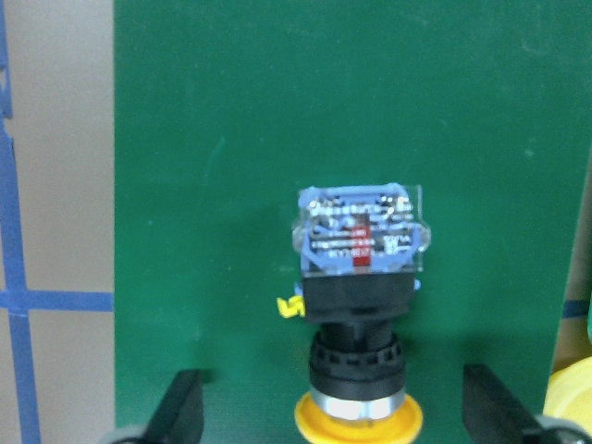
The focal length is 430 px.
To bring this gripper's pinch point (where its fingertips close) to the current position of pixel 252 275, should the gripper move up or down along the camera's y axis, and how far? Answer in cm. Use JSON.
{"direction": "up", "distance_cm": 4.0}

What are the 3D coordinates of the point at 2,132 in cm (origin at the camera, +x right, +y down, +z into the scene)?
(-13.7, -4.2, 19.9)

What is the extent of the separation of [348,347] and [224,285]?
0.146 feet

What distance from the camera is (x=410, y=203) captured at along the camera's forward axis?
136mm

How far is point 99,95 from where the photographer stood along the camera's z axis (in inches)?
7.76

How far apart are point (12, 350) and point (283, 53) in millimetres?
202

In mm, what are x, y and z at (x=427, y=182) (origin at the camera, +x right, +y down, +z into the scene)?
(41, -13, 137)

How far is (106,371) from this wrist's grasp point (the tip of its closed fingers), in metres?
0.13

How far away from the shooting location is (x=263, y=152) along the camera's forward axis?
0.13 m

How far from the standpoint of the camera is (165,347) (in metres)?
0.14

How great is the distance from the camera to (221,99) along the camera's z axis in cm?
13.1

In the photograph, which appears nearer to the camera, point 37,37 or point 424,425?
point 424,425

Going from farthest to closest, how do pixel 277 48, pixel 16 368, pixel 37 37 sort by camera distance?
pixel 16 368
pixel 37 37
pixel 277 48

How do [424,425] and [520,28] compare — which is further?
[424,425]

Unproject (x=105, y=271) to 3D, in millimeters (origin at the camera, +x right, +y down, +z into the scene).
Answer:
(-94, 24, 211)

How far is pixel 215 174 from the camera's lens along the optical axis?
135mm

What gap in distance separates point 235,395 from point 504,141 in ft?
0.40

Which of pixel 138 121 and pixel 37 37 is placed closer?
pixel 138 121

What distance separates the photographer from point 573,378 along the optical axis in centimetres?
19.4

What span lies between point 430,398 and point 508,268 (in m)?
0.05

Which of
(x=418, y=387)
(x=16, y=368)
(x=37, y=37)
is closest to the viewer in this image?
(x=418, y=387)

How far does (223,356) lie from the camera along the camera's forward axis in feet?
0.48

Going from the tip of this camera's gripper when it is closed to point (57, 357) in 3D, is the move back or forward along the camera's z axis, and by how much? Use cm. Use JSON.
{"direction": "forward", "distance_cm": 5.8}

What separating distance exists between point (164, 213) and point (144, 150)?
0.02 metres

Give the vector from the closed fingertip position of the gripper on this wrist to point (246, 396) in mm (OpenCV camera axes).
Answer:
(-29, 2, -12)

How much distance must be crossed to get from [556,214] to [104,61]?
0.19 m

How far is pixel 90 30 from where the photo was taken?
0.19m
